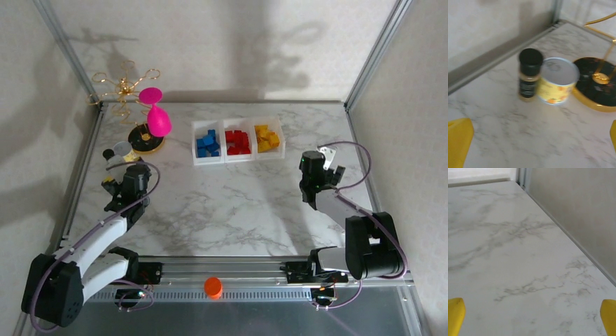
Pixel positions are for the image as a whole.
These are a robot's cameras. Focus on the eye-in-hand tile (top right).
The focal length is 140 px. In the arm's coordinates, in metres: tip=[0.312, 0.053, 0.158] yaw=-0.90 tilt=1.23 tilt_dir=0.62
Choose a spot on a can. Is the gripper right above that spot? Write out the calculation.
Can: pixel (558, 80)
Spot straight below the gripper: (526, 165)
Gap right in the image ≈ 0.041 m
Gap up in the image ≈ 0.123 m
Image right, in the arm's axes = (cos(yaw), sin(yaw)) = (cos(-0.90), sin(-0.90)) = (0.622, -0.783)
Image up, in the arm's axes = (-sin(yaw), cos(yaw)) = (0.783, 0.622)
Move = gap right × image right + gap up × image up = 0.041 × (0.622, -0.783) + 0.123 × (0.783, 0.622) = (0.122, 0.044) m
Goal = tip + move = (0.312, 0.053) + (0.122, 0.044) = (0.434, 0.097) m
Length of the move = √(0.122² + 0.044²) = 0.130 m
Lined up (within 0.02 m)? 0.130 ≥ 0.02, so no
